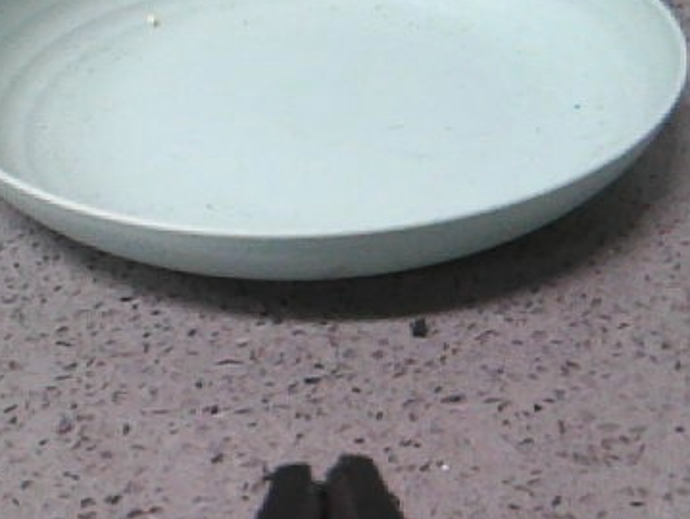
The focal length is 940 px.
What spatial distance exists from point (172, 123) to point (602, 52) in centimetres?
12.8

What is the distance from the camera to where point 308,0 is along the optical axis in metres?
0.33

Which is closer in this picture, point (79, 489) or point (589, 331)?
point (79, 489)

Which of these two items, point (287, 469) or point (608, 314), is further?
point (608, 314)

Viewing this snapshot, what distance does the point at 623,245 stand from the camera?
0.22 meters

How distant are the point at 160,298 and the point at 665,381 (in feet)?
0.36

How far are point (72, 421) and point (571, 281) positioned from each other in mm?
111

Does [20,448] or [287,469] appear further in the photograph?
[20,448]

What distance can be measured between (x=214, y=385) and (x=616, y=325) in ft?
0.28

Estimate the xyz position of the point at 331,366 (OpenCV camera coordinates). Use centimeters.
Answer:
(-0.3, 2.2, 19.2)

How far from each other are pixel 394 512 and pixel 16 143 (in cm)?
19.2

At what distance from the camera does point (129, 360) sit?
19.5 cm

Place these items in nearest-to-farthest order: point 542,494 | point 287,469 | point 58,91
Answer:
point 287,469 < point 542,494 < point 58,91

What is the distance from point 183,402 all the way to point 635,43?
16.8 cm

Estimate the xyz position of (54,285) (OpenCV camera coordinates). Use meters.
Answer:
(-0.066, 0.006, 0.215)

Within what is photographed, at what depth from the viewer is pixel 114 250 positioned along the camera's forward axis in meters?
0.20

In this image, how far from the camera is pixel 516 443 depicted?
17.5 cm

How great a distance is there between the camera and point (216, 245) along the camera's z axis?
184 millimetres

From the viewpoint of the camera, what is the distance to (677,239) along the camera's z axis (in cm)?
22.4

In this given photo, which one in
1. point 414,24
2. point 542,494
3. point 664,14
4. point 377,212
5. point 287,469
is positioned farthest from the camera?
point 414,24

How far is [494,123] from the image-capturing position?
0.26m

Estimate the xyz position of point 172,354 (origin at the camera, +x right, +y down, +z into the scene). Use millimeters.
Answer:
(-36, 20, 196)

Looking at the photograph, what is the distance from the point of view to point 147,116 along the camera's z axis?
0.893 feet
